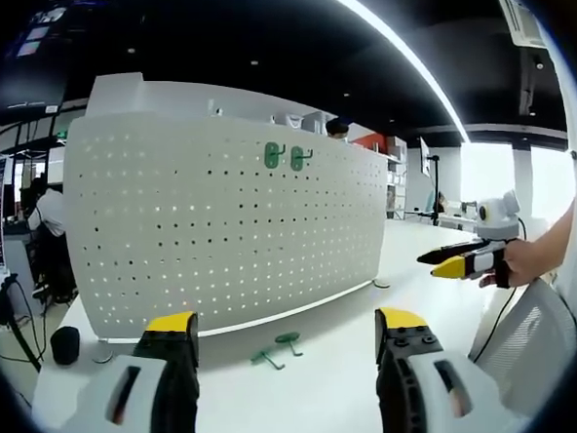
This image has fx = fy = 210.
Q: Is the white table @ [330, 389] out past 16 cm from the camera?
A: Yes.
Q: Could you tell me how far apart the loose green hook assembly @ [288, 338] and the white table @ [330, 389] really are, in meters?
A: It comes to 0.126 m.
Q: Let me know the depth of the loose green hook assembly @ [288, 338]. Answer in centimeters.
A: It's roughly 31.3 cm from the lens.
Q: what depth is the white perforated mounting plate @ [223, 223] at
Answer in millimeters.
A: It's 307 mm away.
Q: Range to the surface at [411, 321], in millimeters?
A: Depth: 84 mm.
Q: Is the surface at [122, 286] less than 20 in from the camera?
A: Yes.
